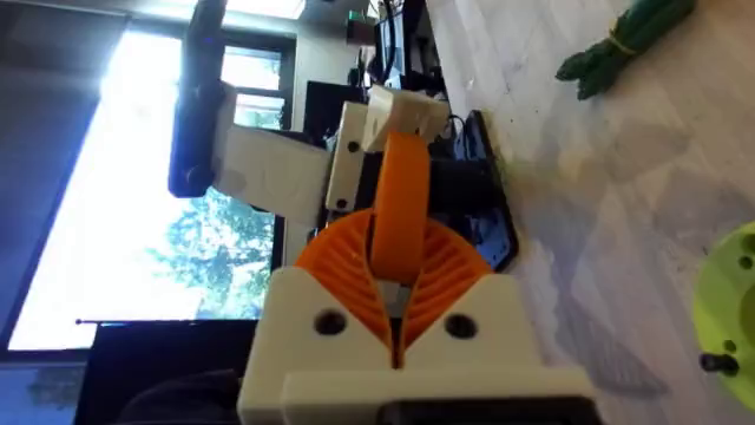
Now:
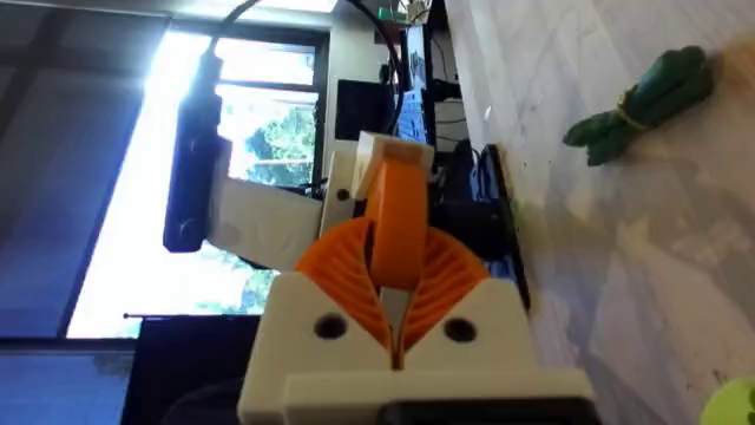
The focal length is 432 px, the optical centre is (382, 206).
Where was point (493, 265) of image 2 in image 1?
[481, 221]
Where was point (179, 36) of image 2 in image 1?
[139, 36]
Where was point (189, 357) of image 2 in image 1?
[149, 362]
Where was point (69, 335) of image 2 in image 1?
[11, 347]
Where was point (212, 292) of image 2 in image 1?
[173, 297]
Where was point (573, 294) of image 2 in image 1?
[564, 227]
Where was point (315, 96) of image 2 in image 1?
[281, 101]
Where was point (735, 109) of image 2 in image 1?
[715, 20]
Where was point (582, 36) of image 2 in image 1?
out of view
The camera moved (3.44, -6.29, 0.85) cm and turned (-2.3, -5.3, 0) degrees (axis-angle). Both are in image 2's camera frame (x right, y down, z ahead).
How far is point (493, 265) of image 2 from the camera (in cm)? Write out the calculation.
In image 1: (481, 221)
Lens distortion: small
Corrected for the turn = (481, 221) rotated by (2.3, 5.3, 0) degrees = (524, 204)
Parallax in y = 204 - 265 = -61 px
Pixels from centre = 204 - 206 = -2 px
Depth = (focal length * move down - pixels from centre * move ahead) / parallax = (432 * (-6.29) - (-2) * 0.85) / (-61) = (-2717.28 - (-1.7)) / (-61) = -2715.58 / (-61) = 44.5 cm
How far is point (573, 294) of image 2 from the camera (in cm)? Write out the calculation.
In image 1: (564, 227)
Lens distortion: small
Corrected for the turn = (564, 227) rotated by (2.3, 5.3, 0) degrees = (613, 210)
Parallax in y = 210 - 294 = -84 px
Pixels from centre = 210 - 206 = 4 px
Depth = (focal length * move down - pixels from centre * move ahead) / parallax = (432 * (-6.29) - 4 * 0.85) / (-84) = (-2717.28 - 3.4) / (-84) = -2720.68 / (-84) = 32.4 cm
